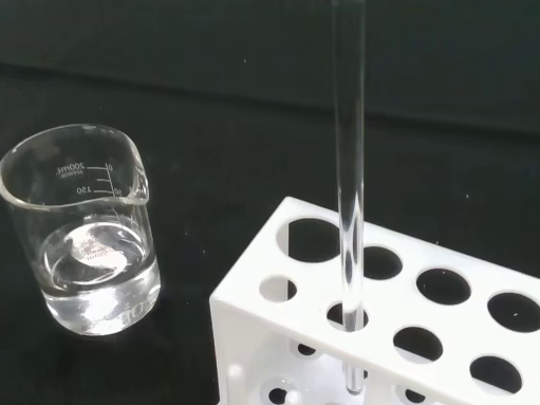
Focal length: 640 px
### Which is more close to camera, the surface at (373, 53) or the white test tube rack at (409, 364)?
The white test tube rack at (409, 364).

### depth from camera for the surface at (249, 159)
Approx. 0.475 metres.

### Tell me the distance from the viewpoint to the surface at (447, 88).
Approx. 0.541 metres.

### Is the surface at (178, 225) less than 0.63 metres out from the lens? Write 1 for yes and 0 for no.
1

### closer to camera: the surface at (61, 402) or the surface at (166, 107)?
The surface at (61, 402).

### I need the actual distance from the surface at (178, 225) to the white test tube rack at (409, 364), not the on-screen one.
Approx. 0.222 metres.

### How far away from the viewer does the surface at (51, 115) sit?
Approx. 0.517 metres.

